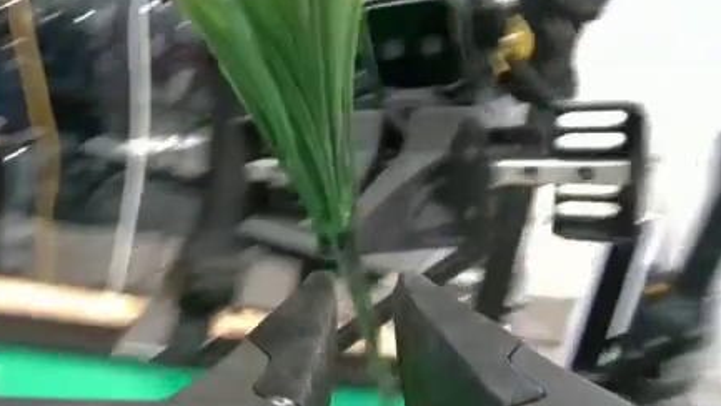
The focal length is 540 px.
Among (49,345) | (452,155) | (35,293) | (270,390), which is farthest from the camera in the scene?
(35,293)

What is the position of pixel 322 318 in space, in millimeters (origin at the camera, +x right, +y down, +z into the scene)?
(-6, 18, 84)

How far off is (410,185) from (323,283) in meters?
0.100

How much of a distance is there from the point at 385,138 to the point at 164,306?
617mm

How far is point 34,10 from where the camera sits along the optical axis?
2.885m

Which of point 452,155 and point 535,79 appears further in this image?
point 535,79

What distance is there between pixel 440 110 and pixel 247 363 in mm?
180

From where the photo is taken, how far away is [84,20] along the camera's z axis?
300.2cm

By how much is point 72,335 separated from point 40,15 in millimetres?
2968

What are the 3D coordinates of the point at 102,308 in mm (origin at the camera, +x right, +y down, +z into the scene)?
(-363, 149, 723)

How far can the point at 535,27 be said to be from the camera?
28.1 cm

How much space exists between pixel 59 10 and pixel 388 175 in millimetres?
3432

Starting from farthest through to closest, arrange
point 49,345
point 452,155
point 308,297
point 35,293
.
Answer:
point 35,293 → point 49,345 → point 452,155 → point 308,297

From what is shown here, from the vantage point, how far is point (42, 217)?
2858 millimetres

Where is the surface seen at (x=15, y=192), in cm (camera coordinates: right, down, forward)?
(-166.8, -5.3, 244.0)

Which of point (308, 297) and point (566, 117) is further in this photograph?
point (566, 117)

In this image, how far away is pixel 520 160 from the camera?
234 millimetres

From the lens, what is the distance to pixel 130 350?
24.96 inches

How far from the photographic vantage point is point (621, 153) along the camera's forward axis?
0.750 ft

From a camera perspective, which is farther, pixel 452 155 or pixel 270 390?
pixel 452 155

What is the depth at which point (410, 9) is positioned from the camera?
23.7 cm

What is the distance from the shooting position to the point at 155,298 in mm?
758

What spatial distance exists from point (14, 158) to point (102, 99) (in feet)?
3.320
